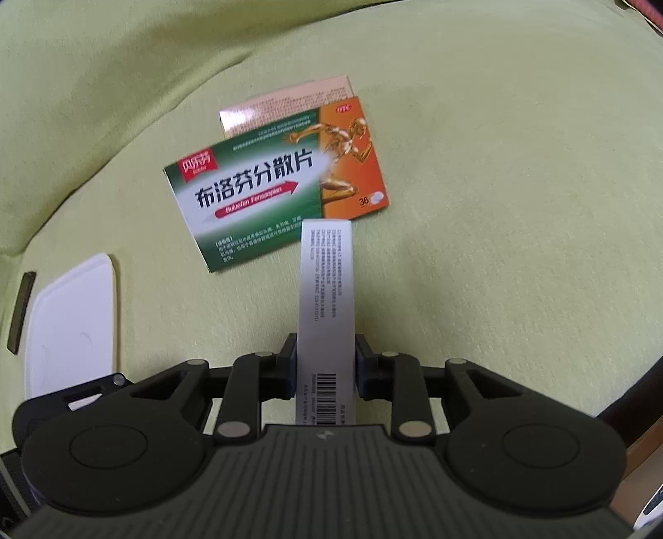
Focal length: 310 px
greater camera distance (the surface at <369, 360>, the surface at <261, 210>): The surface at <261, 210>.
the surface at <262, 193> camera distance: 0.20 meters.
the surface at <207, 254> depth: 0.21 meters.
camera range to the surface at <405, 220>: 0.22 meters.
